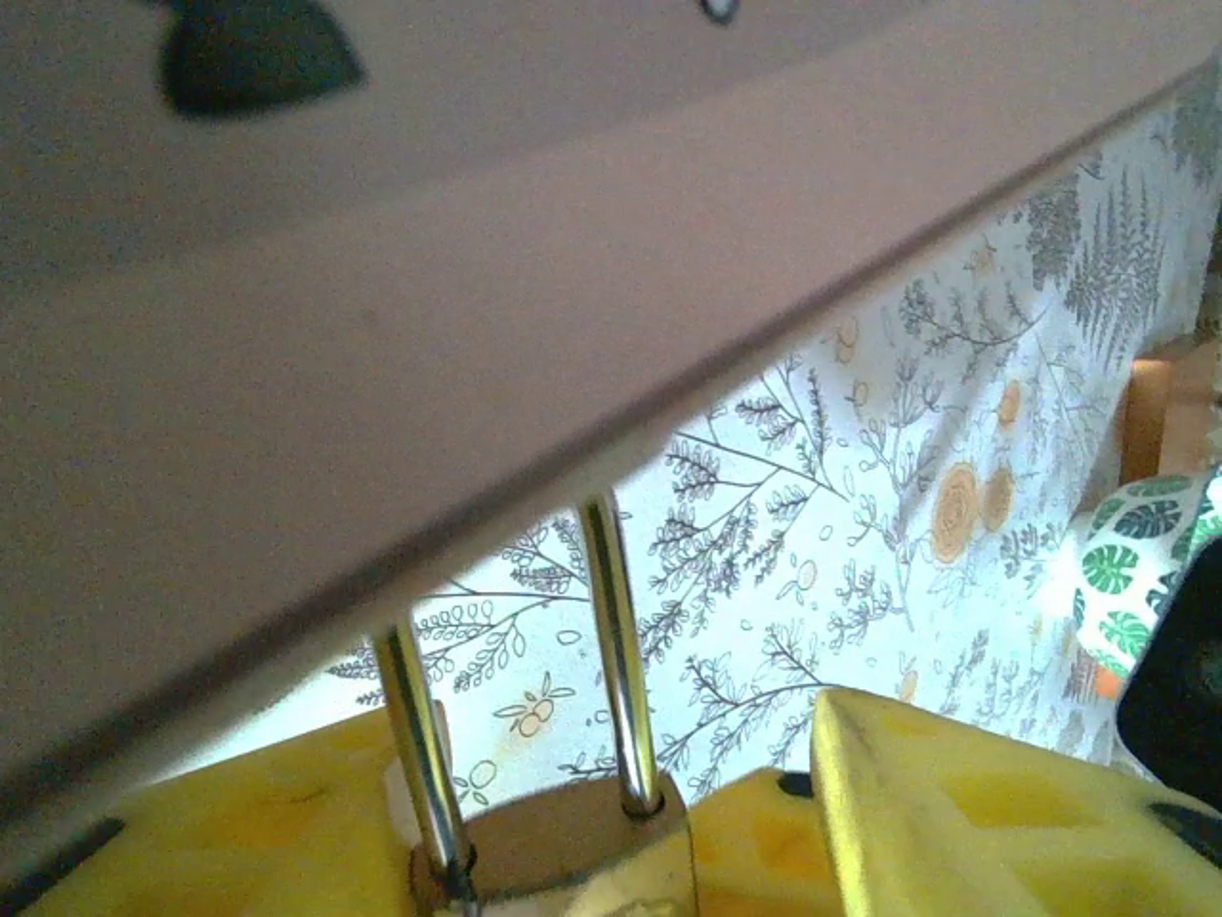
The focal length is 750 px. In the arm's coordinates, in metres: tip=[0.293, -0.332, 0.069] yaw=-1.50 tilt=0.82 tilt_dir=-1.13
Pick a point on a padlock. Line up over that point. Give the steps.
Padlock: pixel (573, 851)
Spot straight below the gripper: (425, 623)
Error right in the picture ≈ -0.018 m (measured parallel to the ground, though from here the point appears right of the landing spot)
Error up in the picture ≈ -0.002 m
Picture right, in the arm's axes = (cos(yaw), sin(yaw)) = (cos(-1.50), sin(-1.50)) = (0.071, -0.997)
Picture up, in the arm's axes = (-sin(yaw), cos(yaw)) = (0.997, 0.071)
Move = error right * picture right + error up * picture up = -0.018 * (0.071, -0.997) + (-0.002) * (0.997, 0.071) = (-0.003, 0.018) m
Target = tip + move = (0.293, -0.332) + (-0.003, 0.018) = (0.290, -0.314) m
Distance to move = sqrt((-0.003)^2 + 0.018^2) = 0.018 m
Lined up to begin with (within 0.02 m)? 0.018 < 0.02, so yes
